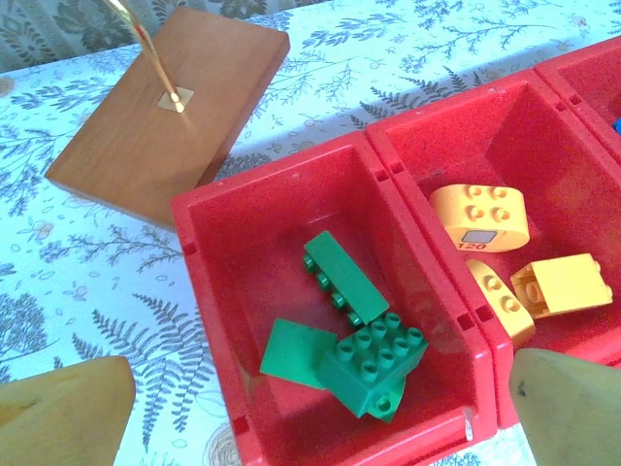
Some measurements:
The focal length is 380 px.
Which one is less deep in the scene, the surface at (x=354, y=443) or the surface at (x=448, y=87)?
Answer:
the surface at (x=354, y=443)
